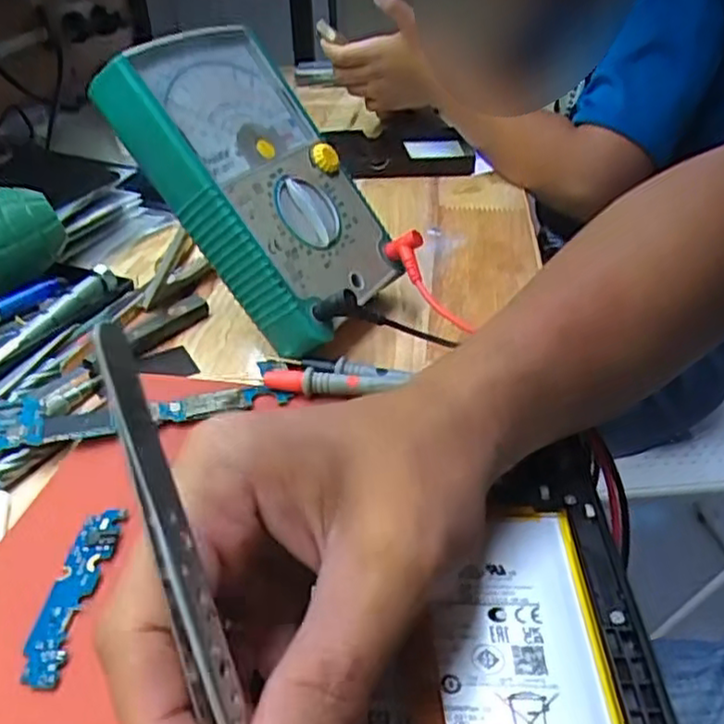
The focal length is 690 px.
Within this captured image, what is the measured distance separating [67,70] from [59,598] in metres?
0.763

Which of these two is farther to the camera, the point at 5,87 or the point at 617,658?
the point at 5,87

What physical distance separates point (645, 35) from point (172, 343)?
441 mm

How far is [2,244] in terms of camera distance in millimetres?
394

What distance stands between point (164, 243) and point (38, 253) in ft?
0.409

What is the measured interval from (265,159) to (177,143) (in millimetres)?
49

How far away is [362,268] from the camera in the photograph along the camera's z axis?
0.382 metres

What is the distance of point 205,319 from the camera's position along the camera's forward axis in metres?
0.410

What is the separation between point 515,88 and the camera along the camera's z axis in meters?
0.838

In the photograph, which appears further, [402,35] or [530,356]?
[402,35]

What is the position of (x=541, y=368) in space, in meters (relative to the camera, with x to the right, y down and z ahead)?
(0.061, 0.002, 0.233)

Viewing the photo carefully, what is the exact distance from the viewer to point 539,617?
223 millimetres

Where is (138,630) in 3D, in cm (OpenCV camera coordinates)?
(-4.6, 5.5, 14.2)

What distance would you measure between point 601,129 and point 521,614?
1.538ft

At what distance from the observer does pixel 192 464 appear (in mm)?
159

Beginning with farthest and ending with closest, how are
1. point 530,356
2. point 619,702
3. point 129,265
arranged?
point 129,265
point 530,356
point 619,702

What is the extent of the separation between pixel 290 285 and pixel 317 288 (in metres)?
0.016

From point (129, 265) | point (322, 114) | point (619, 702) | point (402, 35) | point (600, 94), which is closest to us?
point (619, 702)

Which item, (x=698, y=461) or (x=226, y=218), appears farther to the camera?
(x=698, y=461)

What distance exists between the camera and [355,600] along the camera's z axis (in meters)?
0.154

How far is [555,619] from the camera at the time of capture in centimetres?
22.2

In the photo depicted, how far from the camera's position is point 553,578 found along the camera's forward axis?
23.6cm

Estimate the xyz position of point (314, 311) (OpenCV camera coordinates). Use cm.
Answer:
(-2.4, -2.5, 34.5)
